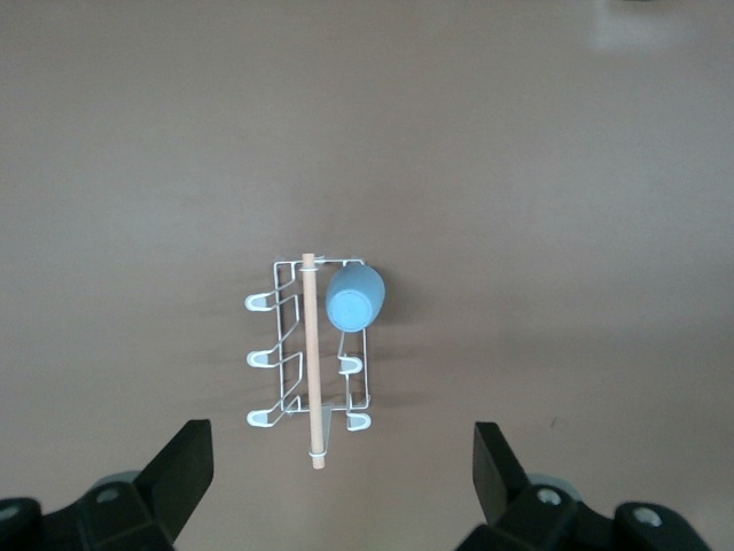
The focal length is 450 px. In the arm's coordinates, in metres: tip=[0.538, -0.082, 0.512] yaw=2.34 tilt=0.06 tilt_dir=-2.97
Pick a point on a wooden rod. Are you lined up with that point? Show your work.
Wooden rod: at (310, 266)
Where the gripper would land: (351, 323)
Error right in the picture ~ -0.044 m
Error up in the picture ~ 0.066 m
Picture right, in the arm's axes = (cos(yaw), sin(yaw)) = (cos(2.34), sin(2.34)) = (-0.696, 0.718)
Picture up, in the arm's axes = (-sin(yaw), cos(yaw)) = (-0.718, -0.696)
Move = error right * picture right + error up * picture up = -0.044 * (-0.696, 0.718) + 0.066 * (-0.718, -0.696) = (-0.017, -0.078) m
Goal = tip + move = (0.538, -0.082) + (-0.017, -0.078) = (0.521, -0.160) m
Length of the move = sqrt((-0.017)**2 + (-0.078)**2) = 0.080 m
Lined up (within 0.02 m)? 0.080 >= 0.02, so no
